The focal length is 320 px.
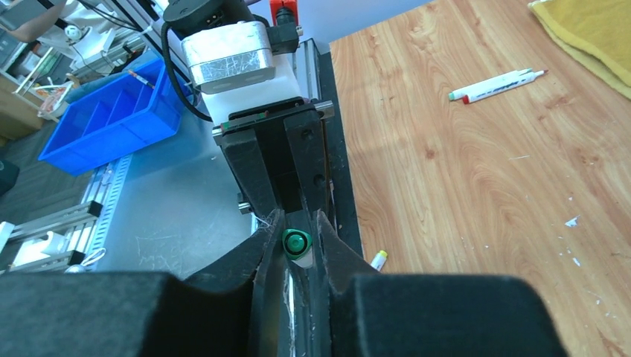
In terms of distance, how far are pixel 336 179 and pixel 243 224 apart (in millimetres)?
161

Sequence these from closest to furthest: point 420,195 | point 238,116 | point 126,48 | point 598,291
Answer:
point 238,116, point 598,291, point 420,195, point 126,48

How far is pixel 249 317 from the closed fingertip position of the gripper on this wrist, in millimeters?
87

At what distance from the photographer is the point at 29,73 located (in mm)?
3264

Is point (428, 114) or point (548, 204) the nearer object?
point (548, 204)

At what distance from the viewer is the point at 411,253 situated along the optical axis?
380mm

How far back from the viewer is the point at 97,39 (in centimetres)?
115.3

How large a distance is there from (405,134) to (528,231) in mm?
202

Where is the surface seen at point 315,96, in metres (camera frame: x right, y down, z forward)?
(0.005, -0.150, 0.597)

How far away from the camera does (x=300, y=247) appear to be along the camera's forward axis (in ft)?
0.428

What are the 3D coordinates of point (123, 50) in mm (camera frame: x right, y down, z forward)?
(-654, -436, 1100)

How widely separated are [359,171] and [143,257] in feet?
1.299

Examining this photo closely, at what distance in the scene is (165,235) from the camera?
1.826 feet

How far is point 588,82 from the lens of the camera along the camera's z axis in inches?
15.91

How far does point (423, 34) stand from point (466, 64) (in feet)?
0.382

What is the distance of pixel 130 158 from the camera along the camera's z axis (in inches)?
29.00

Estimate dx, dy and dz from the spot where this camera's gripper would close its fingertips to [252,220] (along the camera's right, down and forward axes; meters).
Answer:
(-0.087, 0.049, 0.349)

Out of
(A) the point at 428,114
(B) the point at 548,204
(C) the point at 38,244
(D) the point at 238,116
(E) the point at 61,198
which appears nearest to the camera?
(D) the point at 238,116

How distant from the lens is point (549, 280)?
314mm

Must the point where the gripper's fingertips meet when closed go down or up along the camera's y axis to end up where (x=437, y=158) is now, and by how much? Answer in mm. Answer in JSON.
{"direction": "up", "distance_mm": 45}

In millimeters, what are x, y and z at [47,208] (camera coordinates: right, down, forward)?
(-1951, 237, 2337)

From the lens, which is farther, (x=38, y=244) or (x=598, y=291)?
(x=38, y=244)

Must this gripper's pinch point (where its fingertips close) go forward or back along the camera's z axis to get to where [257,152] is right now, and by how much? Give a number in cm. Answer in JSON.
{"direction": "forward", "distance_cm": 4.3}

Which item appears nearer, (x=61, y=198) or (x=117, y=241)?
(x=117, y=241)

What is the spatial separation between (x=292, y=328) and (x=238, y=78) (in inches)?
12.81

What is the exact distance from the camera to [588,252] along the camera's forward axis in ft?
1.030

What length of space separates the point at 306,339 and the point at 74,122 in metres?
0.833
